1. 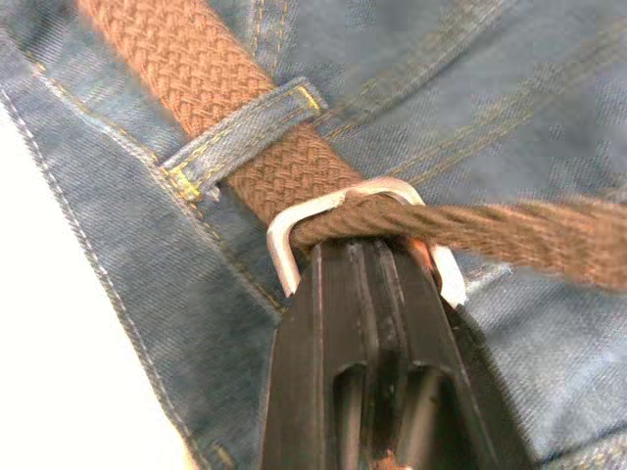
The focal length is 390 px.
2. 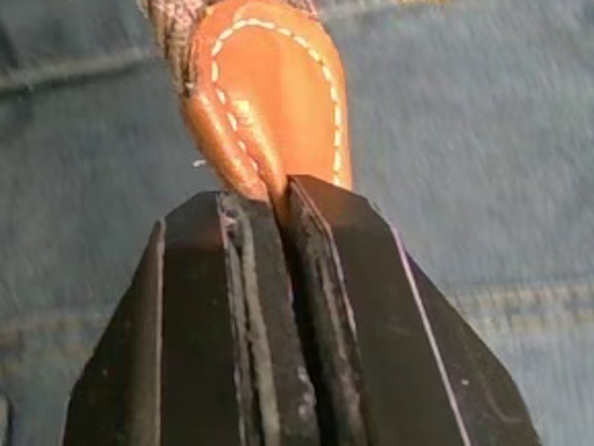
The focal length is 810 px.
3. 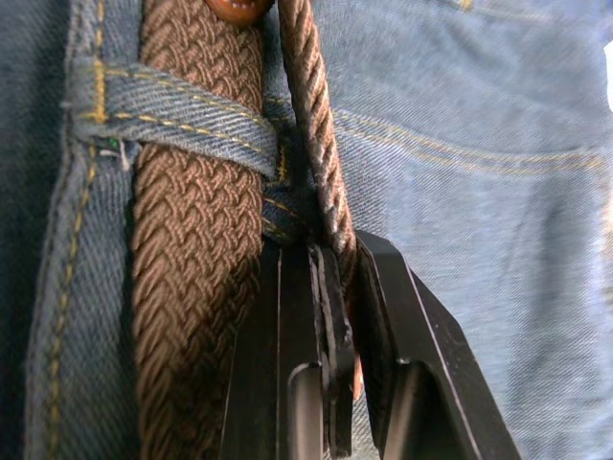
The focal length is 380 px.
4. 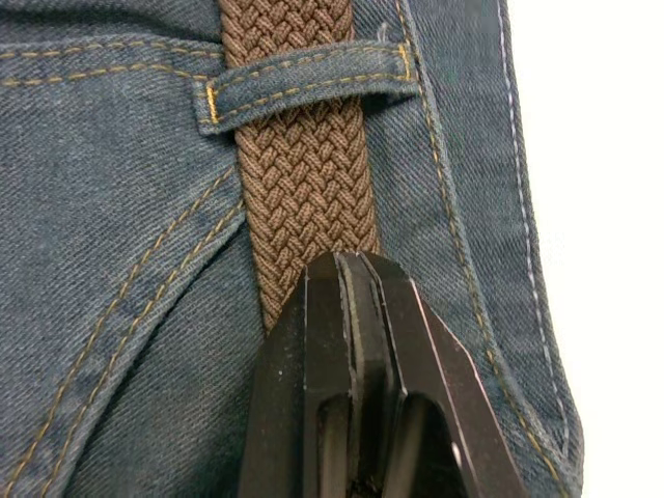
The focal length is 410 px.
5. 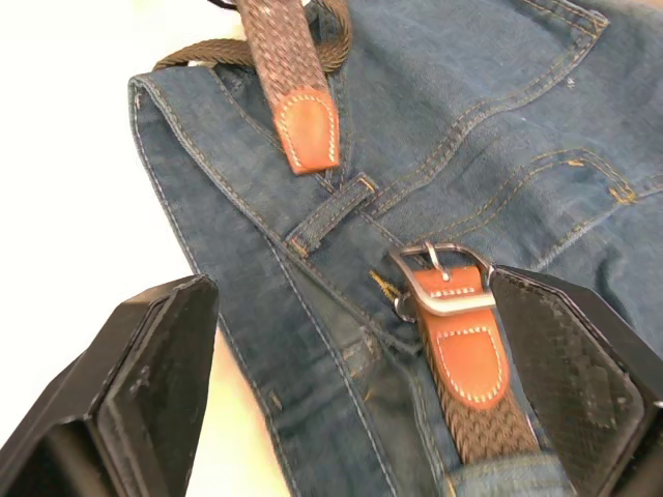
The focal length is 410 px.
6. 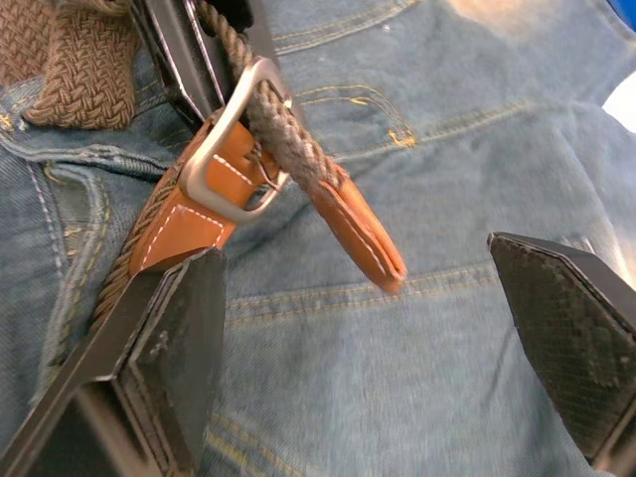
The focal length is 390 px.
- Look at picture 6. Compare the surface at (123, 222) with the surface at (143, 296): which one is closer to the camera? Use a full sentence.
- The nearer to the camera, of the surface at (123, 222) and the surface at (143, 296), is the surface at (143, 296).
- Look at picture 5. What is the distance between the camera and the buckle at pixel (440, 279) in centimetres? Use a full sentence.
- The estimated depth of the buckle at pixel (440, 279) from the camera is 14 cm.
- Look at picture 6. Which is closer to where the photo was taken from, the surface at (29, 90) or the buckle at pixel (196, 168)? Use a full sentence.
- Of the two, the surface at (29, 90) and the buckle at pixel (196, 168), the one nearest the camera is the buckle at pixel (196, 168).
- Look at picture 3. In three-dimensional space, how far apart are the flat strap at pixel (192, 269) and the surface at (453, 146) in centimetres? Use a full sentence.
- The real-world distance between the flat strap at pixel (192, 269) and the surface at (453, 146) is approximately 10 cm.
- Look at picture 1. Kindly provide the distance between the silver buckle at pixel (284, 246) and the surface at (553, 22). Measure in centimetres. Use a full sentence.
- Measured point to point, the silver buckle at pixel (284, 246) and the surface at (553, 22) are 11 cm apart.
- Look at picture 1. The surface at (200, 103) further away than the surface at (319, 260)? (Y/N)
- Y
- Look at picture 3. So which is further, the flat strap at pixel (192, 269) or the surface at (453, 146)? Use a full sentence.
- Measured from the camera, the farther of the flat strap at pixel (192, 269) and the surface at (453, 146) is the surface at (453, 146).
